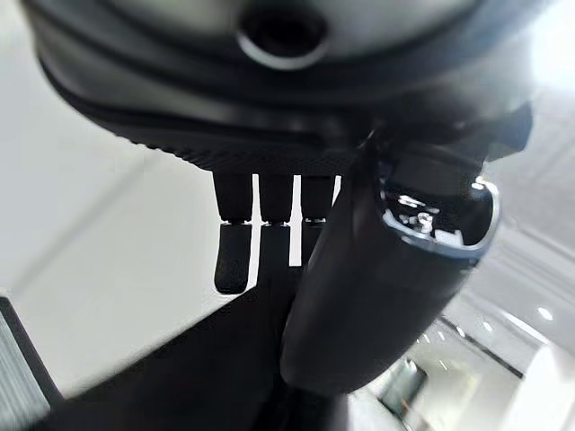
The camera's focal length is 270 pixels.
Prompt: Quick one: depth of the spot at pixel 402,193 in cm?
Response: About 5.7 cm.

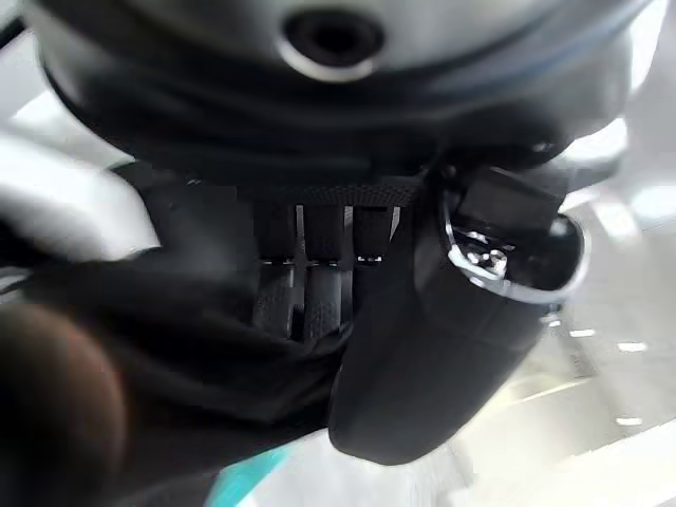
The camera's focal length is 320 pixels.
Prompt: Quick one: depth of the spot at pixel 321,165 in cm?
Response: About 7.0 cm.

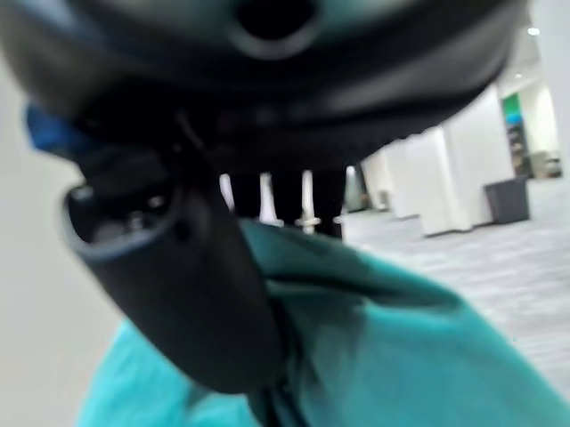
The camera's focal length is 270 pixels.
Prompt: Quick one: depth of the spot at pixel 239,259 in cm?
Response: About 7.6 cm.

